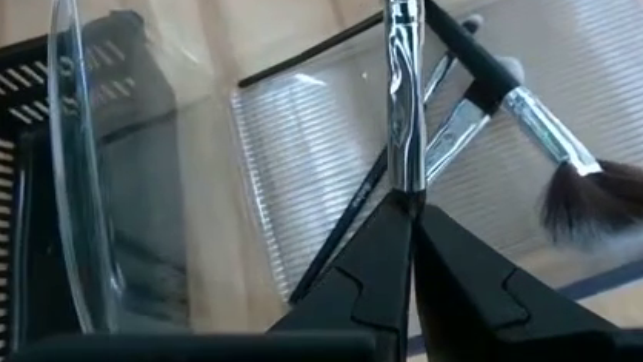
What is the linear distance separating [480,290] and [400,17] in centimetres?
5.6

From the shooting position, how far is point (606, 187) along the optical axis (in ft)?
0.504

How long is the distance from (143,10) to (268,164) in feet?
0.402

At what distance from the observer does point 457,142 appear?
0.692 feet

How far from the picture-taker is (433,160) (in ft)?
0.692

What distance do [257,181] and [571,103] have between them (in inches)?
5.80

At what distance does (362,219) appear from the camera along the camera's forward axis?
219 millimetres

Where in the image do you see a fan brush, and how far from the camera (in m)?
[560,165], 0.168 m

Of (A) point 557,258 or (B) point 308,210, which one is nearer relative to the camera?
(A) point 557,258

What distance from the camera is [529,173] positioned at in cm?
20.9

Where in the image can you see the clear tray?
(162, 182)

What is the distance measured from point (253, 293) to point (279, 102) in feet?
0.295

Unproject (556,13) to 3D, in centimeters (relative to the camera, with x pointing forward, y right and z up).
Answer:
(22.3, 11.2, 8.0)

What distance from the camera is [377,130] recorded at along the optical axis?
229 mm

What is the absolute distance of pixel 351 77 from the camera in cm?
24.0

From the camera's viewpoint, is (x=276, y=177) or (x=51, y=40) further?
(x=276, y=177)

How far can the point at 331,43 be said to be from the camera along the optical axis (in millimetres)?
247

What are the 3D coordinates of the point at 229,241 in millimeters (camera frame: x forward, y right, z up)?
(237, -41, -27)

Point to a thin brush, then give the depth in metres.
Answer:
(402, 43), 0.098 metres

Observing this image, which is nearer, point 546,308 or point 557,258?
point 546,308
